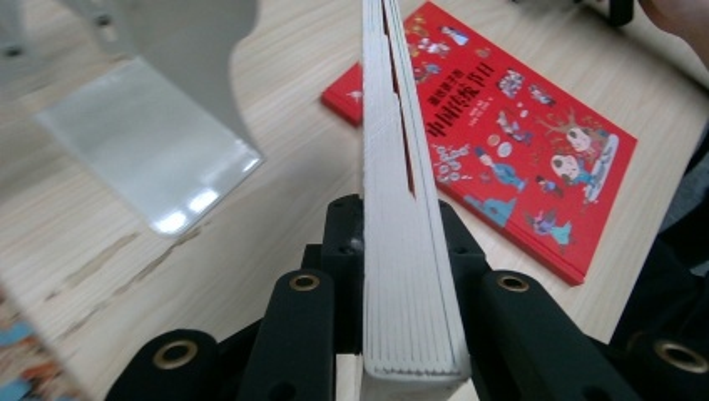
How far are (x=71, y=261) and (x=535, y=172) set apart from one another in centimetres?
33.7

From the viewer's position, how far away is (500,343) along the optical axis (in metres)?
0.06

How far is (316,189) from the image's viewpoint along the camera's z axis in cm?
26.6

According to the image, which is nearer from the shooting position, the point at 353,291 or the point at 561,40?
the point at 353,291

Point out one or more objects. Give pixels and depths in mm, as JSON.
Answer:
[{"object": "red book", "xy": [502, 126], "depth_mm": 315}]

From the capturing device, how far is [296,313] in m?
0.06

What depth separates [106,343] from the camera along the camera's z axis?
0.661 ft

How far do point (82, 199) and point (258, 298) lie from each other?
0.13 metres

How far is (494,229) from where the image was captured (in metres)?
0.28

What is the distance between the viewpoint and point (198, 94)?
0.867ft

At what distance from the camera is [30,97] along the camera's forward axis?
0.25 meters

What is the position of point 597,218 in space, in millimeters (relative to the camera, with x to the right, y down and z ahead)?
(197, 14, 293)

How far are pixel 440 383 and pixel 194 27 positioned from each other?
0.713 feet

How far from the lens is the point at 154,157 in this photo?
25.2cm

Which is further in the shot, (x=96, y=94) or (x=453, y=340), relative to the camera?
(x=96, y=94)

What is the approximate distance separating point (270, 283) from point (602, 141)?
31.8 centimetres

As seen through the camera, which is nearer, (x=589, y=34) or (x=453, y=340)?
(x=453, y=340)

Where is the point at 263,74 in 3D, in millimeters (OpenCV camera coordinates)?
(-76, -105, 301)
